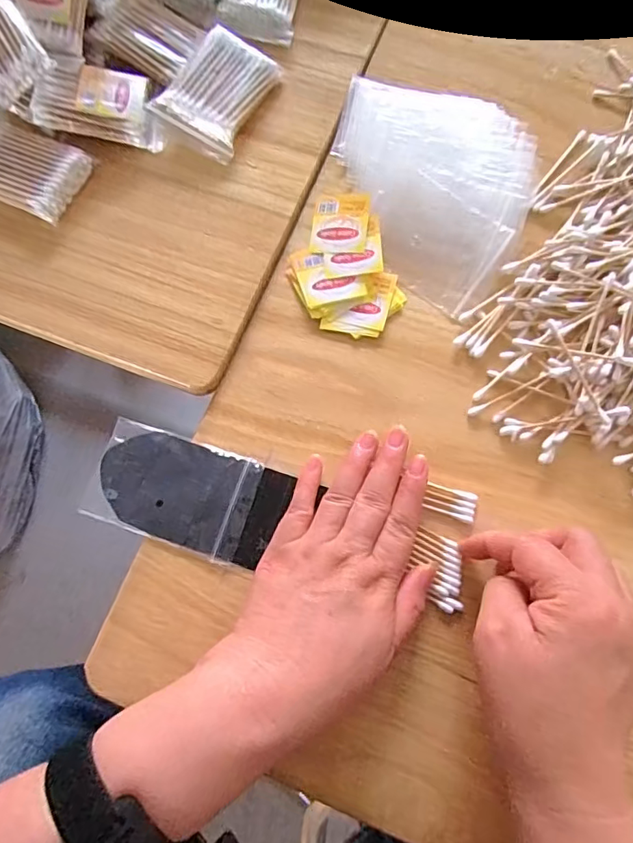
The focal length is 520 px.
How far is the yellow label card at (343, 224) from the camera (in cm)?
35.5
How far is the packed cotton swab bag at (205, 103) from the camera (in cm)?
37.2
